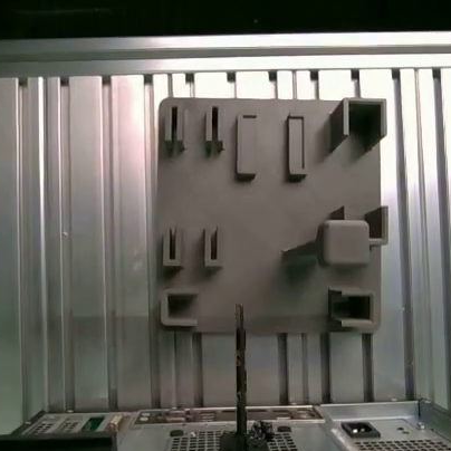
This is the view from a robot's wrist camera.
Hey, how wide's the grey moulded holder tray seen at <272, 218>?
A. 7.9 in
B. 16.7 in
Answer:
A. 7.9 in
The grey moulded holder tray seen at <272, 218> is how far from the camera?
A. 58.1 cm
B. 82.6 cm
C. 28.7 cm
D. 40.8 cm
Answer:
D. 40.8 cm
